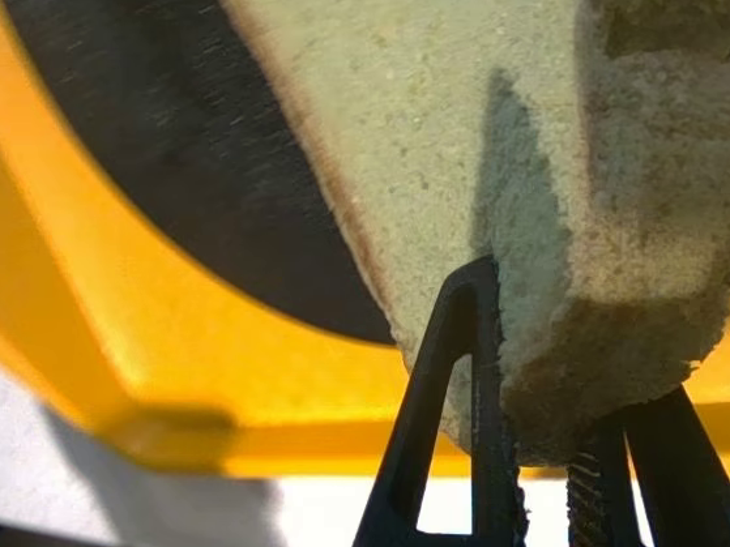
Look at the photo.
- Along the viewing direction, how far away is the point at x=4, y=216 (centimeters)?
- Its depth is about 28.8 cm.
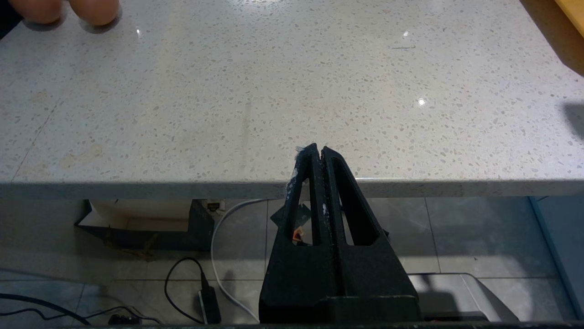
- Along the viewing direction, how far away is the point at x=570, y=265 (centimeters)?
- Its depth is about 94.9 cm.
